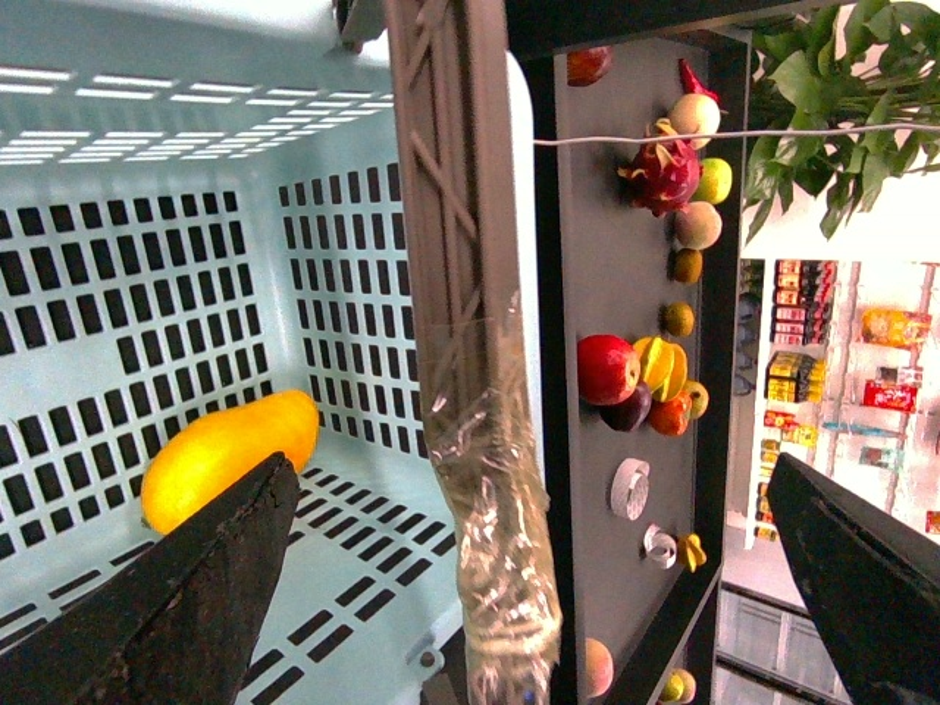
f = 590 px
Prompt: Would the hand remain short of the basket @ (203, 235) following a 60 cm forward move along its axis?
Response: nope

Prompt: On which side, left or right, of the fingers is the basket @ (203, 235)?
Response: left

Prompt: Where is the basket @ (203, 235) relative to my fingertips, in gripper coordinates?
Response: 17.5 cm left, then 4.8 cm down, then 27.6 cm forward

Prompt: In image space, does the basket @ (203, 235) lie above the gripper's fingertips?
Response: yep

